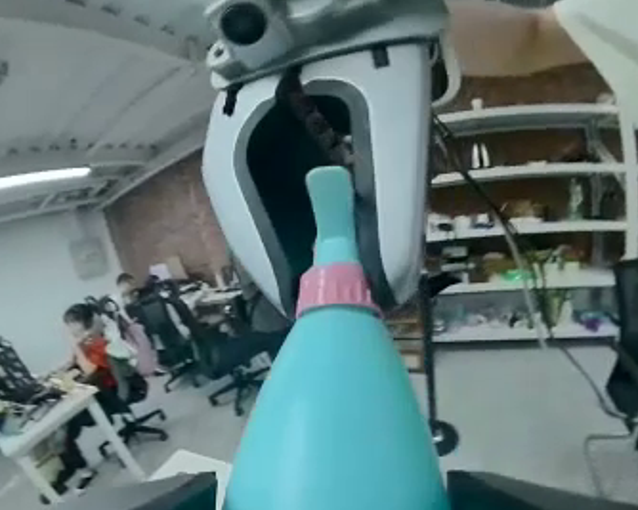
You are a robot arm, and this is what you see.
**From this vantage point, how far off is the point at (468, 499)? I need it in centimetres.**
~5.3 centimetres.

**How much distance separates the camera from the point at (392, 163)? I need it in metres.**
~0.097 metres.

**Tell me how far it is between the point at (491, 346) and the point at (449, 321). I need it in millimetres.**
~454 millimetres.

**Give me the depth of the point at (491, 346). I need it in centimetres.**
~227.4 centimetres.

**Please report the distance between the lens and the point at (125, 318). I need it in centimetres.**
~202.9 centimetres.

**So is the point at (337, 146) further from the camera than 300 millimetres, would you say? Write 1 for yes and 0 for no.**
0

